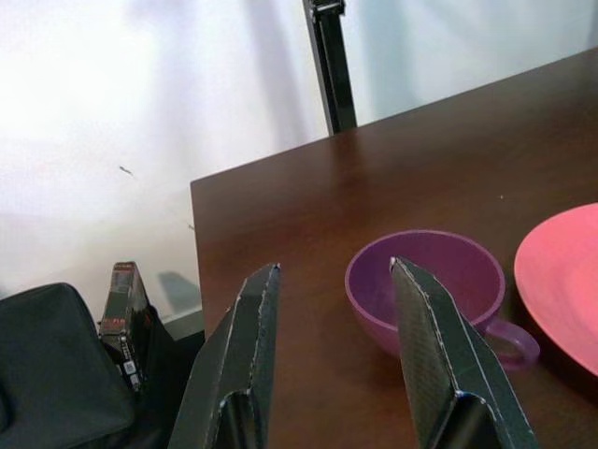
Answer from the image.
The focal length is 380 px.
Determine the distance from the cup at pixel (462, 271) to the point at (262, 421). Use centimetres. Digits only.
23.2
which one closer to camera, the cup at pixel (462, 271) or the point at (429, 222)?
cup at pixel (462, 271)
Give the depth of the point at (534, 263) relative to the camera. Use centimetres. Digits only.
29.4
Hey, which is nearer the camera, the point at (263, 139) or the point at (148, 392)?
point at (148, 392)
